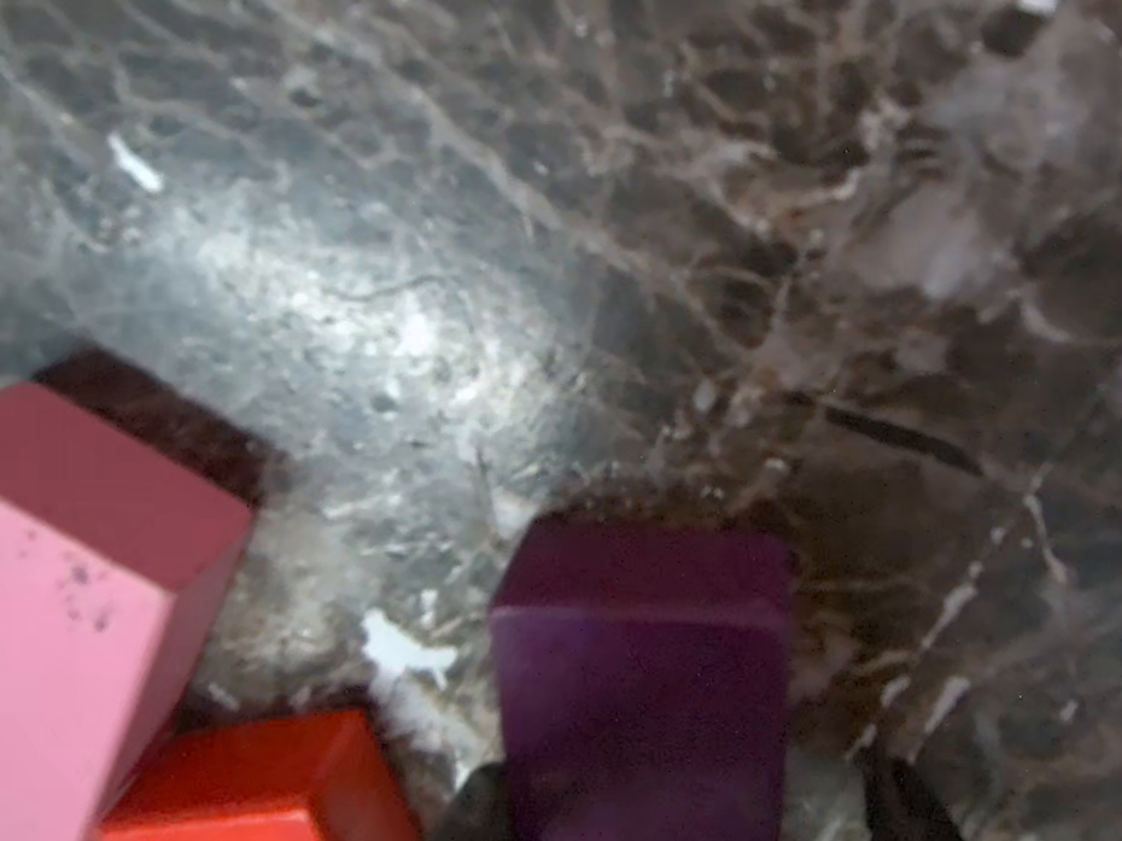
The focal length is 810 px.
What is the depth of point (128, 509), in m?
0.085
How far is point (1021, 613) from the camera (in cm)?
8.9
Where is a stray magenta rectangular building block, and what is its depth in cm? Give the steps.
Pixel: (642, 625)
Edge pixels: (508, 780), (783, 780)
Span in the image = 783 − 508 = 275 px
Actual span ≈ 2.8 cm
Depth = focal length × actual span ÷ span in the image = 810 × 2.8 ÷ 275 = 8.2 cm
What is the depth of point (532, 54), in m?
0.074
